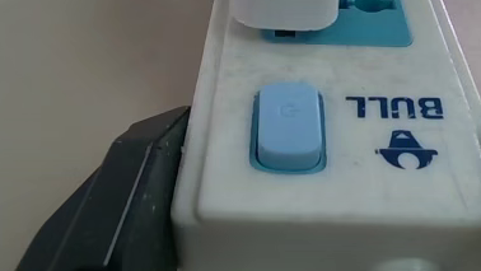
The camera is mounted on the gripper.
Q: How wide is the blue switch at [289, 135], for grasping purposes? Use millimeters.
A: 12 mm
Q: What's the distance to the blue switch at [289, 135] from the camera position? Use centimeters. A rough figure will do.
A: 8 cm
